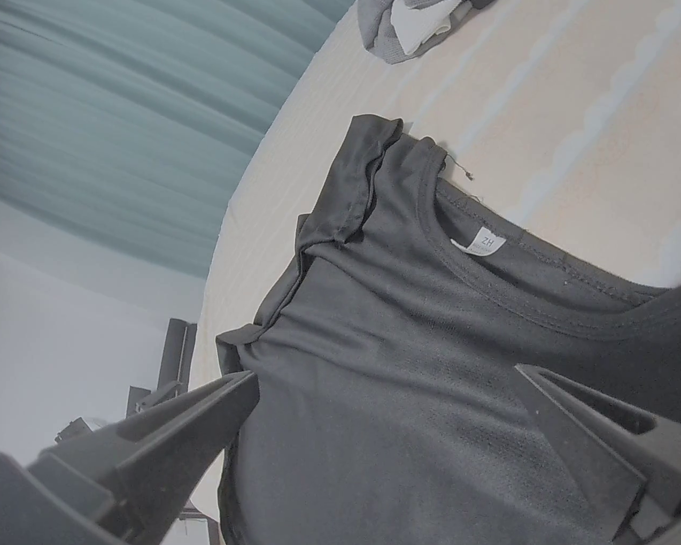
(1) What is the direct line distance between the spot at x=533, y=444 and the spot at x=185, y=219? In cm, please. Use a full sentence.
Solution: The spot at x=533, y=444 and the spot at x=185, y=219 are 239 cm apart.
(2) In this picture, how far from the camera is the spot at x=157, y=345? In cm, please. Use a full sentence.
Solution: The picture puts the spot at x=157, y=345 at a depth of 236 cm.
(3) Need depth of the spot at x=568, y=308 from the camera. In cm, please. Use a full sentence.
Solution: In this image, the depth of the spot at x=568, y=308 is roughly 10 cm.
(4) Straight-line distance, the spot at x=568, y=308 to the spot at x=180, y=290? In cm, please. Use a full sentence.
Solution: The 3D distance between the spot at x=568, y=308 and the spot at x=180, y=290 comes to 284 cm.
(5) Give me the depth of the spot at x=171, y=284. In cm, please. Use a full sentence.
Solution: The picture puts the spot at x=171, y=284 at a depth of 242 cm.
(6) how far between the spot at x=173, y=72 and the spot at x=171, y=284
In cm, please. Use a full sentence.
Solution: Going straight from the spot at x=173, y=72 to the spot at x=171, y=284 covers 183 cm.
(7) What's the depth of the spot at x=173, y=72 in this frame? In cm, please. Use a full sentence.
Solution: The distance between the camera and the spot at x=173, y=72 comes out to 118 cm.
